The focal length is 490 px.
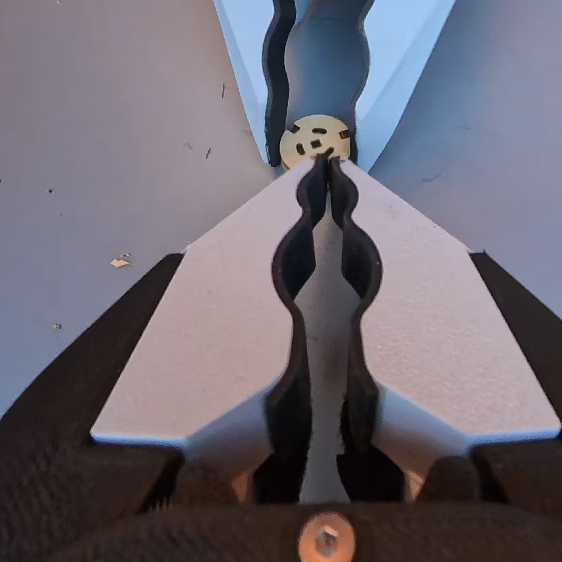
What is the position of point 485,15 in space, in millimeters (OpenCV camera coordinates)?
(77, -101, 162)

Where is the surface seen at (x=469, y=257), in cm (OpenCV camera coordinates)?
(3.7, -0.6, 9.2)

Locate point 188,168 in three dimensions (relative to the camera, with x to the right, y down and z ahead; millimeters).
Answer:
(-32, -44, 178)

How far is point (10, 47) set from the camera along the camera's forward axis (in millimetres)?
213

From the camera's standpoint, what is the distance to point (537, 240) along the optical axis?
143 mm

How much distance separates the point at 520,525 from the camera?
0.054 metres

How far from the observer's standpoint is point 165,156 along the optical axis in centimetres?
18.2

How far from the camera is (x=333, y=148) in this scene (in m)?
0.155

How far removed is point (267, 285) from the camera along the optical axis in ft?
0.296

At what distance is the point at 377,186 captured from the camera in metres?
0.112

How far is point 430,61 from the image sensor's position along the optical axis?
164mm

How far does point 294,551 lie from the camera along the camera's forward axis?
2.19 inches
